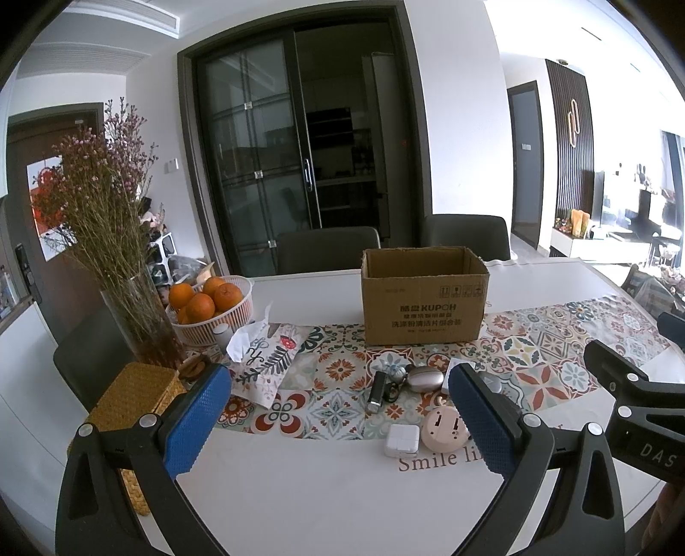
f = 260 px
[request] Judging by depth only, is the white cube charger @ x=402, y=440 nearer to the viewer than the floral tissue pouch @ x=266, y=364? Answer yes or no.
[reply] yes
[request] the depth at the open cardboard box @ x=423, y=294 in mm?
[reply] 440 millimetres from the camera.
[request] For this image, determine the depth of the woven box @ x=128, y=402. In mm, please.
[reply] Somewhere near 301 millimetres.
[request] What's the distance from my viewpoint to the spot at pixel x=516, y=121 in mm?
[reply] The camera is 2566 millimetres from the spot at pixel x=516, y=121.
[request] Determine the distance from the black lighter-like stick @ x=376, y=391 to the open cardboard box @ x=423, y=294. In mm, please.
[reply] That's roughly 182 millimetres.
